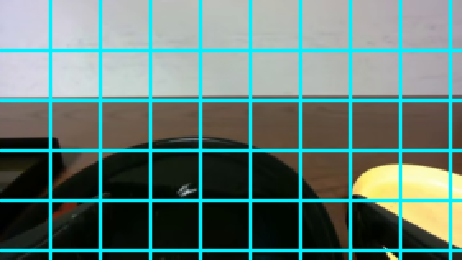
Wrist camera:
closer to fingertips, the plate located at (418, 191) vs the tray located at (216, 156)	The tray
